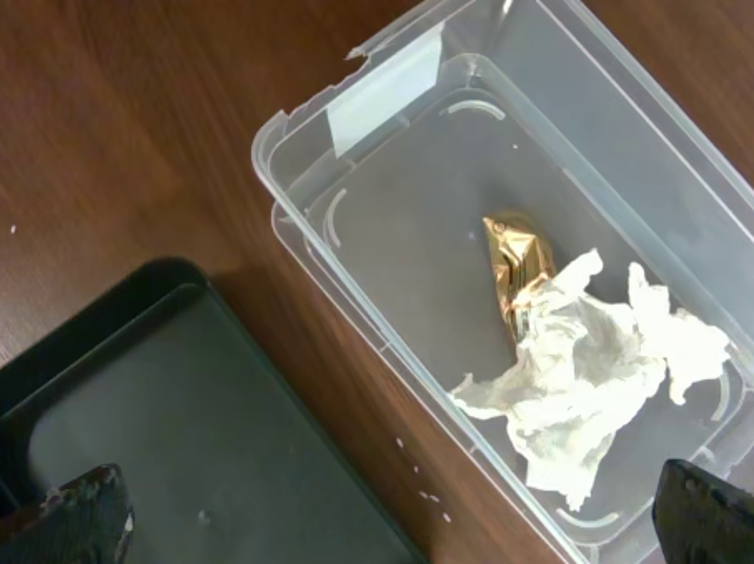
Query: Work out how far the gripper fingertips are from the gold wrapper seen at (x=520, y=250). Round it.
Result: 26 cm.
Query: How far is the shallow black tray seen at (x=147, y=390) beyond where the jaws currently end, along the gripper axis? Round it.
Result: 21 cm.
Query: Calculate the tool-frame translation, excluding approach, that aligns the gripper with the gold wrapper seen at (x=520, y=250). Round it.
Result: Right: 8 cm, down: 5 cm.
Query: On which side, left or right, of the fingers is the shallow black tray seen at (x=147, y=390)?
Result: Left.
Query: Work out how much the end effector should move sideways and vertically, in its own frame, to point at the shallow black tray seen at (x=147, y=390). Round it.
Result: Left: 16 cm, down: 13 cm.
